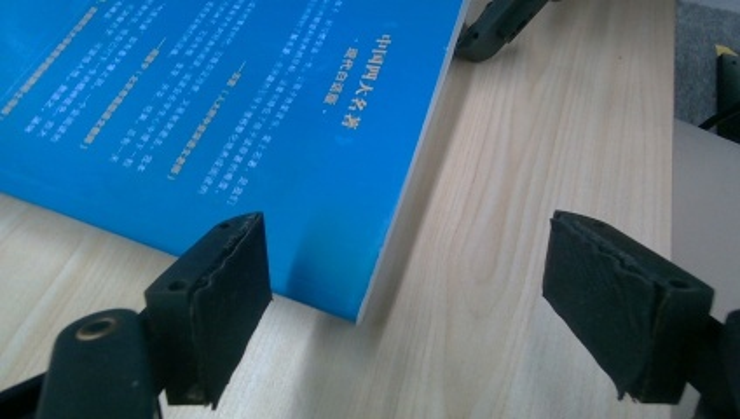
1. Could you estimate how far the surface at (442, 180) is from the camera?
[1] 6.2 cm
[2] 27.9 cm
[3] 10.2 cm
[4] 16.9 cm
4
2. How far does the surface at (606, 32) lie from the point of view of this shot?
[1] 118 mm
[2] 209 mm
2
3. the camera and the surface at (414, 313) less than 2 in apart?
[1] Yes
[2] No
2
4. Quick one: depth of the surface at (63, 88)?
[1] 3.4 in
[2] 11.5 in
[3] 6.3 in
3
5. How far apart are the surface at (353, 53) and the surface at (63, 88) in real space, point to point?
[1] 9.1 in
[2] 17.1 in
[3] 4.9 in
3
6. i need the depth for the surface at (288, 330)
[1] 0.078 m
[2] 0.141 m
2
